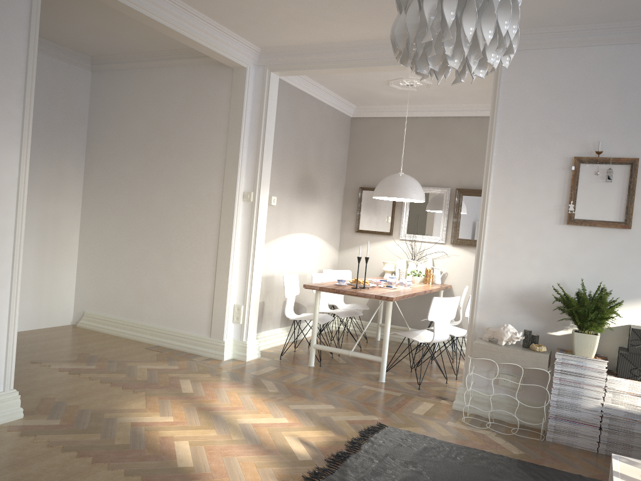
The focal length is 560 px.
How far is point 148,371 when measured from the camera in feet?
14.5

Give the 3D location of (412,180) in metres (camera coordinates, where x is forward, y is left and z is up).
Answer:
(5.46, -0.90, 0.67)

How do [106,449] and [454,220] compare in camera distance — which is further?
[454,220]

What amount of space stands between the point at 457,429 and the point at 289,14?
3.15m

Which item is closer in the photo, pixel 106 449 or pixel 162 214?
pixel 106 449

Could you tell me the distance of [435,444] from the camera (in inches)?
134

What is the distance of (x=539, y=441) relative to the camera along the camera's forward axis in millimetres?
3652

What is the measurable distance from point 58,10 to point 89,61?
4.39ft

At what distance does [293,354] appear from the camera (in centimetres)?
547

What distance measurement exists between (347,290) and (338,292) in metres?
0.08

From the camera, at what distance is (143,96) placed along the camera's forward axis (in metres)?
5.47

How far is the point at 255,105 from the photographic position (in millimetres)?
5031

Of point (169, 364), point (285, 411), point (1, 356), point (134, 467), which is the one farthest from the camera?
point (169, 364)

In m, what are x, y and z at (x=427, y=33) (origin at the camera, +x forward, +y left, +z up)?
(1.44, -0.28, 0.56)

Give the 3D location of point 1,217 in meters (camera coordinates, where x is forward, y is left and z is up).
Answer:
(3.05, 1.76, 0.17)

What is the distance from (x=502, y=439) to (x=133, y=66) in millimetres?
4715

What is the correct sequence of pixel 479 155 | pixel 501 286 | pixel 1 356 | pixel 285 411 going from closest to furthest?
pixel 1 356 → pixel 285 411 → pixel 501 286 → pixel 479 155

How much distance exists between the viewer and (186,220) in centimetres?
522

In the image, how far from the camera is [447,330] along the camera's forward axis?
15.7ft

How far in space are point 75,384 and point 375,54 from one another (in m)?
3.39

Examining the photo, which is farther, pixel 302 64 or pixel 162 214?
pixel 162 214

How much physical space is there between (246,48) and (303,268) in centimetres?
246

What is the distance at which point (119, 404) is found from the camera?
3.62 metres
